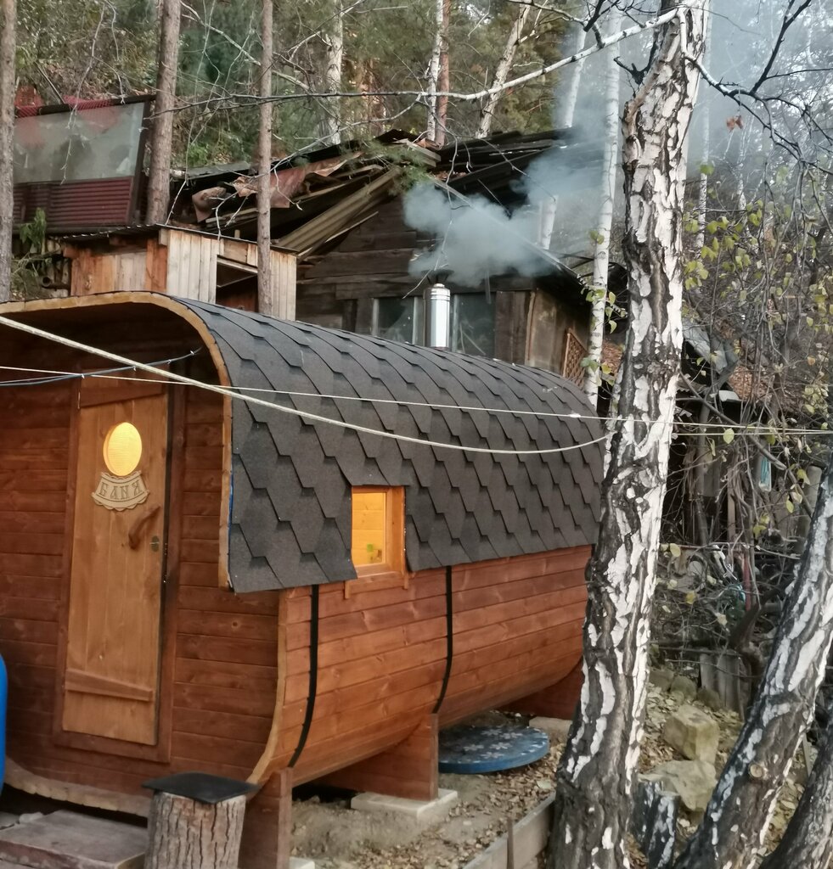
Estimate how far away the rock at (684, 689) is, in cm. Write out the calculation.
Edge pixels: (670, 681), (697, 692)
Real span: about 27.7 cm
Span in pixels = sqrt((697 - 670)^2 + (692 - 681)^2) = 29 px
Focal length: about 950 px
Depth = focal length * real span / span in pixels = 950 * 27.7 / 29 = 907.4 cm
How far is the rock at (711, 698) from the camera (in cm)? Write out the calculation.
Edge pixels: (697, 691), (723, 704)
Real span: about 27.9 cm
Span in pixels = sqrt((723 - 697)^2 + (704 - 691)^2) = 29 px
Depth = focal length * real span / span in pixels = 950 * 27.9 / 29 = 914.0 cm
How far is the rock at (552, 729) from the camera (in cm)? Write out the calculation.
Edge pixels: (529, 722), (569, 727)
Real span: about 33.4 cm
Span in pixels = sqrt((569 - 529)^2 + (727 - 722)^2) = 40 px
Depth = focal length * real span / span in pixels = 950 * 33.4 / 40 = 793.2 cm
